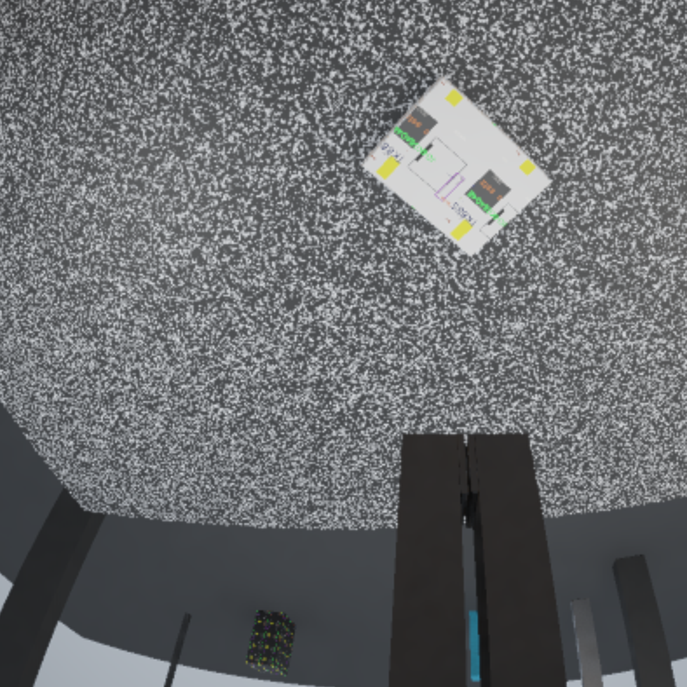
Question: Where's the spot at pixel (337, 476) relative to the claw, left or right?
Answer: left

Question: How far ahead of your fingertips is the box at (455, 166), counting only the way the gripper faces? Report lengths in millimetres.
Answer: 221mm

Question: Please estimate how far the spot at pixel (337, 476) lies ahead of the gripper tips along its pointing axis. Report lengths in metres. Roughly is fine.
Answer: 0.24m

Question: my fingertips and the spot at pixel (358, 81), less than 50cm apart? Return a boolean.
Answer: true

